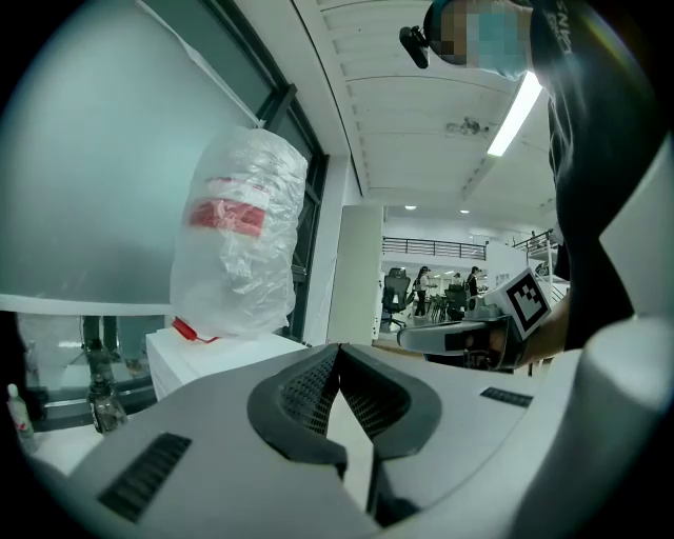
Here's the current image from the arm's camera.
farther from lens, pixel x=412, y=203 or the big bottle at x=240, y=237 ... Pixel x=412, y=203.
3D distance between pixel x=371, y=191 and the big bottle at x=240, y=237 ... 130.0 inches.
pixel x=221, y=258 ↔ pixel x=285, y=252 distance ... 5.2 inches.
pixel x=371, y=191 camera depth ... 119.5 inches.
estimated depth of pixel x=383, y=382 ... 2.4 inches.
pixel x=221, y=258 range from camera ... 8.4 inches.
